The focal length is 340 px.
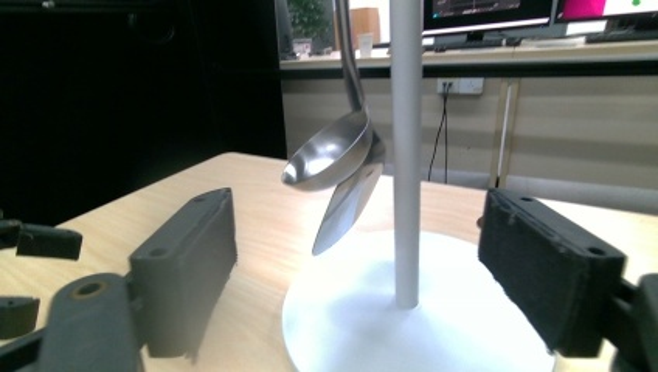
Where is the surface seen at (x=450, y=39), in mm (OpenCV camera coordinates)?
(587, -698, 1609)

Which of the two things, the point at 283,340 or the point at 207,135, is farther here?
the point at 207,135

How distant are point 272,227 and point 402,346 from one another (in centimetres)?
23.3

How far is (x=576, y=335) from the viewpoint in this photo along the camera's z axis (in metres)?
0.071

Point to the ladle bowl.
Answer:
(334, 155)

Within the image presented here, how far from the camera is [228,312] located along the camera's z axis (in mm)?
299

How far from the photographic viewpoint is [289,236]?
15.86 inches

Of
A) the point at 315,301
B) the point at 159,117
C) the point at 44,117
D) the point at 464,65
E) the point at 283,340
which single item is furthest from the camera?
the point at 159,117

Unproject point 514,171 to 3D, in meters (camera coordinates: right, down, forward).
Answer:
(0.766, -0.056, 1.382)

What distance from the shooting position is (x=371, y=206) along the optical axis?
1.472ft

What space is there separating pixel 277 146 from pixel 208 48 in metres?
0.497

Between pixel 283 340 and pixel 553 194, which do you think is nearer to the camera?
pixel 283 340

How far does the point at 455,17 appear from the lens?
1526 millimetres

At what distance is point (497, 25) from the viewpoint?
146.1 cm

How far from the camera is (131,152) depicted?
1.374 meters

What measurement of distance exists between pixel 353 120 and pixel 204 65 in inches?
54.61

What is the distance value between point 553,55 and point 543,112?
21.0 cm

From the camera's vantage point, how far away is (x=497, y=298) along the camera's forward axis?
269 mm
